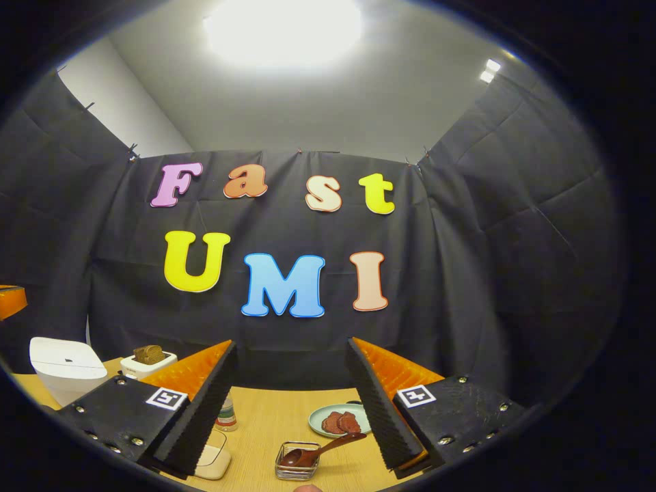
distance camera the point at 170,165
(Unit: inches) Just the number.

38.0

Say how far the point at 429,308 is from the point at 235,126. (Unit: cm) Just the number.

292.7

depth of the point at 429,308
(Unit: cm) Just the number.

85.3

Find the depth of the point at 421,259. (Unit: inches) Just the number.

39.4

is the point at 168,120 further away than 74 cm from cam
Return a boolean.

True

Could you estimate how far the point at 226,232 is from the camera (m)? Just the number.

0.937

